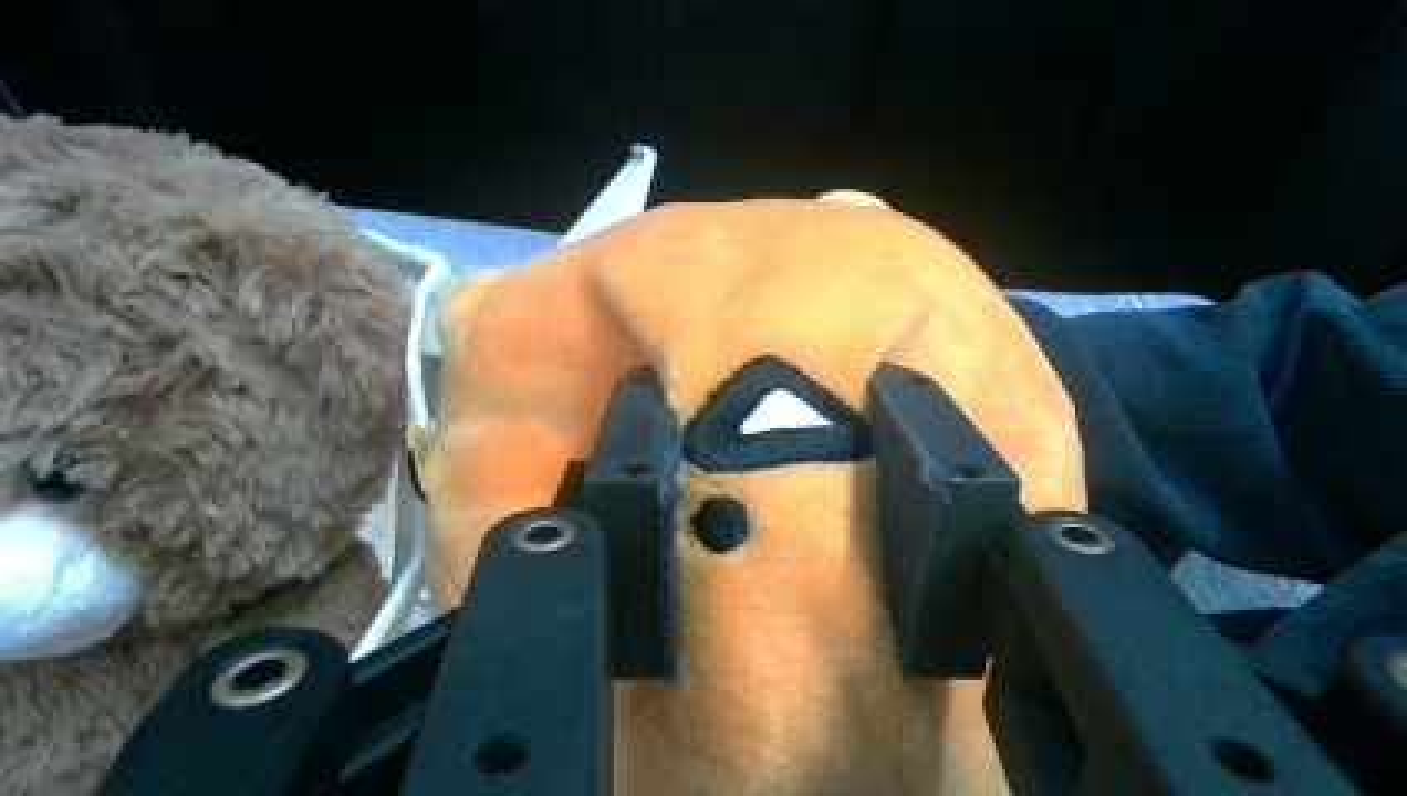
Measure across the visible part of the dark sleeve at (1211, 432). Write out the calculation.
Real span ≈ 13.2 cm
Edges: (1211, 306), (1211, 555)
Apparent span = 555 − 306 = 249 px
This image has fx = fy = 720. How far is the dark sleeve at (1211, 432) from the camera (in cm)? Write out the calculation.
Distance from the camera = focal length × real span / apparent span = 720 × 13.2 / 249 = 38.2 cm
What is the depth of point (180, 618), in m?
0.18
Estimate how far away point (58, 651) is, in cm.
15.5
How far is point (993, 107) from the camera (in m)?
1.14
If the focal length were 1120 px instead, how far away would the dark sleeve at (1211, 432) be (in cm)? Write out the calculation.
Distance from the camera = focal length × real span / apparent span = 1120 × 13.2 / 249 = 59.4 cm
